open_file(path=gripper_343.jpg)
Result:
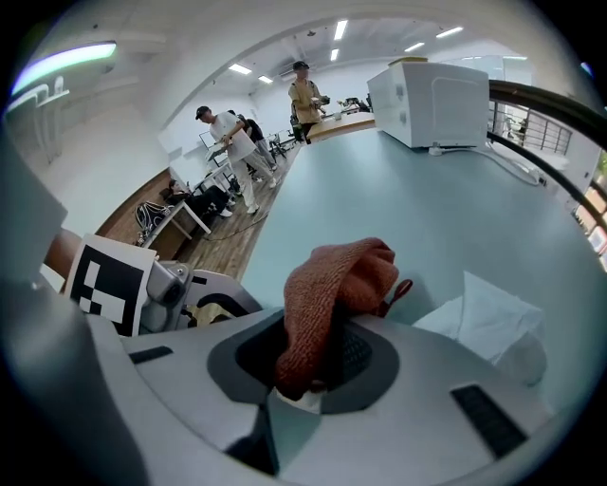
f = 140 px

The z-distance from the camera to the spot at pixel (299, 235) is 10.6 in.
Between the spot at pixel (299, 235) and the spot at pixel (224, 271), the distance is 64.4 in.
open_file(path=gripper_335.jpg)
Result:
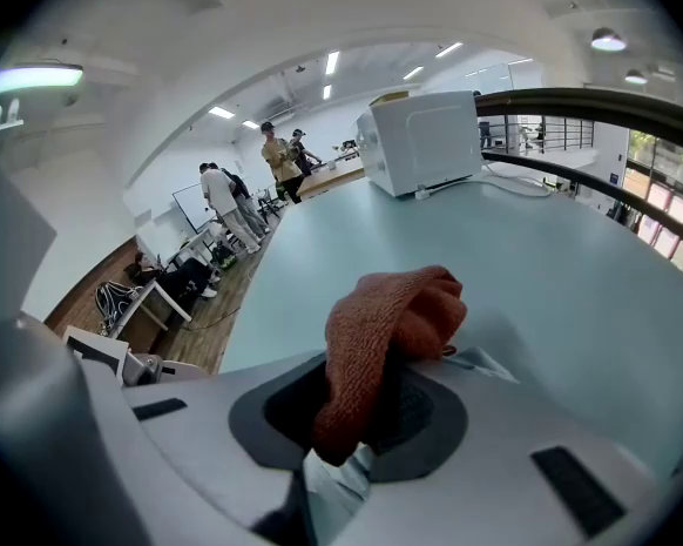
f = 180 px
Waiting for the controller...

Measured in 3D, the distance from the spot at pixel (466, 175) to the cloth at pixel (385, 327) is 22.8 in.
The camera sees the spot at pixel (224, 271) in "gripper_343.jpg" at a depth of 60.9 in.
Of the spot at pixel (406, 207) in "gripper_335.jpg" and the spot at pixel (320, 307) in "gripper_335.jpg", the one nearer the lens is the spot at pixel (320, 307) in "gripper_335.jpg".
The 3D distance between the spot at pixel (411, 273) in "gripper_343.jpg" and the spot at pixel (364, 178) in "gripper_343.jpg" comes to 10.2 in.
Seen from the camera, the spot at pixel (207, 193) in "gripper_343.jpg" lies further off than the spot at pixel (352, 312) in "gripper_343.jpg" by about 88.6 in.
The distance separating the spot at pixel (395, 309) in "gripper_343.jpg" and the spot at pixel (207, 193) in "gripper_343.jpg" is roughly 121.8 in.
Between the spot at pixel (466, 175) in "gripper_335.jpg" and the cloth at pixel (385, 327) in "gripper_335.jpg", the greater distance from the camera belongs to the spot at pixel (466, 175) in "gripper_335.jpg".
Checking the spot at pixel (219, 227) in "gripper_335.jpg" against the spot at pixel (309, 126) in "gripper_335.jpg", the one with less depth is the spot at pixel (219, 227) in "gripper_335.jpg".
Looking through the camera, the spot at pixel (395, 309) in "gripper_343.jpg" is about 5.3 in away.
